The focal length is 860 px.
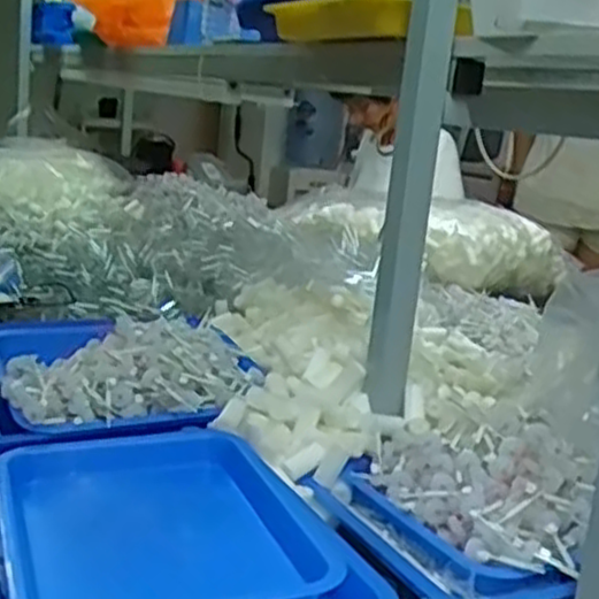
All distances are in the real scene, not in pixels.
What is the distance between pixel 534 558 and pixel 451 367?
0.544 metres

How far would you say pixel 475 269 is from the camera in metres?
1.624

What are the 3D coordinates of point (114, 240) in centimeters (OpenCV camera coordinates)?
(-38.2, -12.1, 177.3)

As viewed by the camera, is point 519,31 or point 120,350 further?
point 120,350

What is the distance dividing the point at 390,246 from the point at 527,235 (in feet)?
3.379

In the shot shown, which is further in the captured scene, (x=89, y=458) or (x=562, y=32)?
(x=89, y=458)

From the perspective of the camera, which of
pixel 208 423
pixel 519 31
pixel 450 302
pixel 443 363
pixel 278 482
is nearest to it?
pixel 519 31

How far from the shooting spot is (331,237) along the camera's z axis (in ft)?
5.142

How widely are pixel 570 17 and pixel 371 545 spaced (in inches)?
18.97

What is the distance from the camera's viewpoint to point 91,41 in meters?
2.228

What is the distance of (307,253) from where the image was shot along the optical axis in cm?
151.7

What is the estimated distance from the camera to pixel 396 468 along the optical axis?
797mm

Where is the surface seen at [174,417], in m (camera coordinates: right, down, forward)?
(-0.124, 0.117, 0.857)

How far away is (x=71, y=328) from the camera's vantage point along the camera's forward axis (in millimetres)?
971

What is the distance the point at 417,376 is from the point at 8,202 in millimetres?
1538

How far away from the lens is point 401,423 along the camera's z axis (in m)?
0.854

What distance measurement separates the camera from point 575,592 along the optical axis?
643 millimetres

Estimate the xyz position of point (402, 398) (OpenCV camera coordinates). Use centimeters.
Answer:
(10.4, 10.0, 87.6)

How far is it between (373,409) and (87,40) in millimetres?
1670

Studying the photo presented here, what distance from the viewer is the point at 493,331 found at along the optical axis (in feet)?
4.705

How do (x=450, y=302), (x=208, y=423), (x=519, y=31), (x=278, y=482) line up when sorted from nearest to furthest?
(x=519, y=31)
(x=278, y=482)
(x=208, y=423)
(x=450, y=302)

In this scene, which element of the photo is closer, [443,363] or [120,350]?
[120,350]
